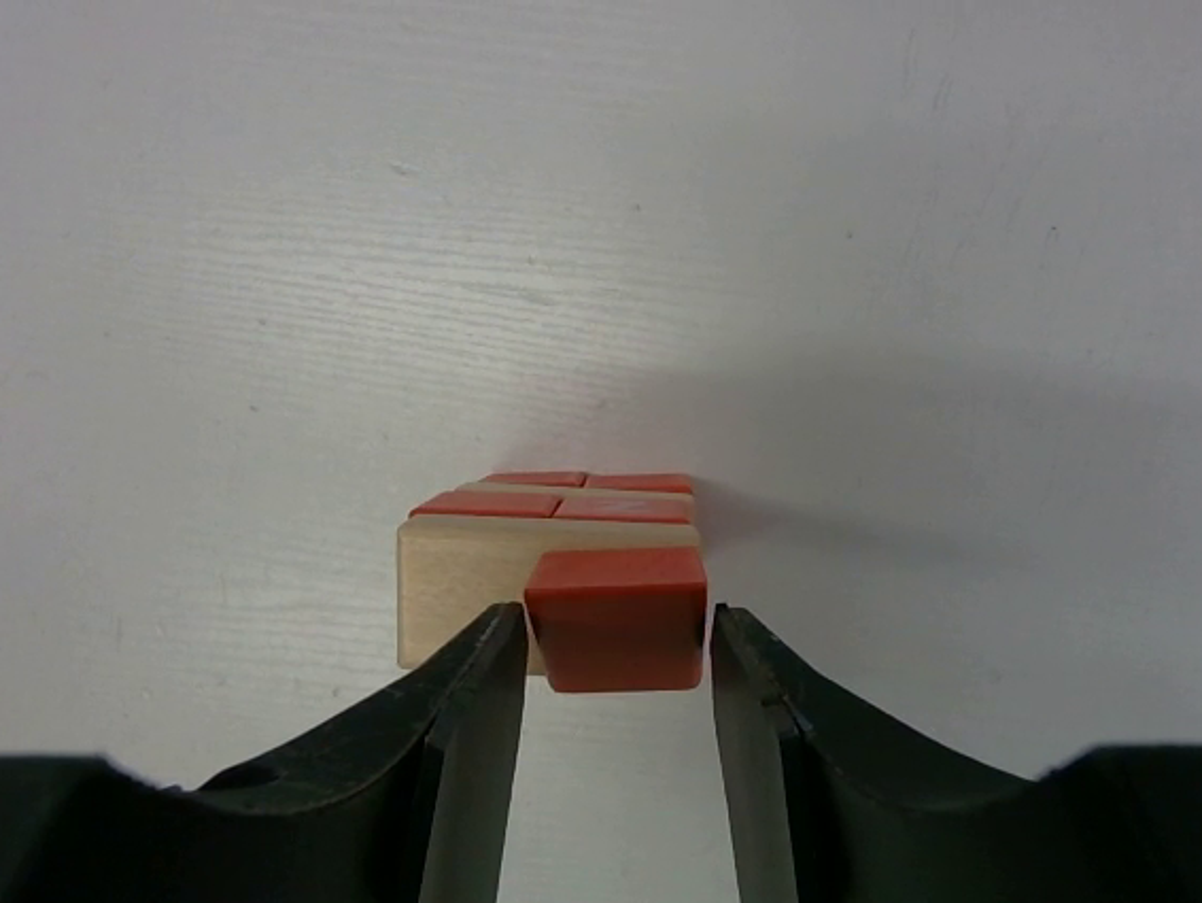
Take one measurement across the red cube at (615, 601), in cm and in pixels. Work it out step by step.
Physical size: about 2.6 cm
Opposite edges: (613, 548), (620, 690)
Apparent size = sqrt((620 - 613)^2 + (690 - 548)^2) = 142 px
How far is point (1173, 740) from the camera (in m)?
0.249
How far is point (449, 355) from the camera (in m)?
0.242
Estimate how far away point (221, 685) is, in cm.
26.2
